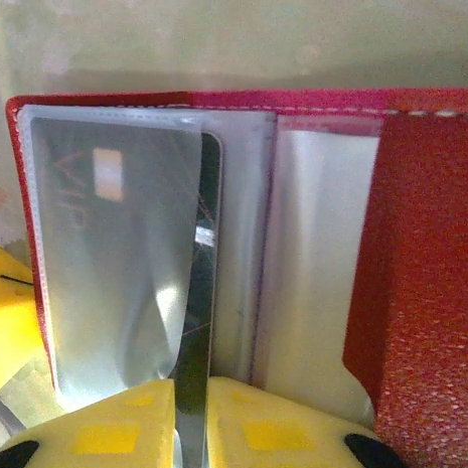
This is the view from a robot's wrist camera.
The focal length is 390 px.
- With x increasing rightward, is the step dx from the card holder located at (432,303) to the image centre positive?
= no
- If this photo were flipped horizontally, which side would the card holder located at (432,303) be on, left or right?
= left
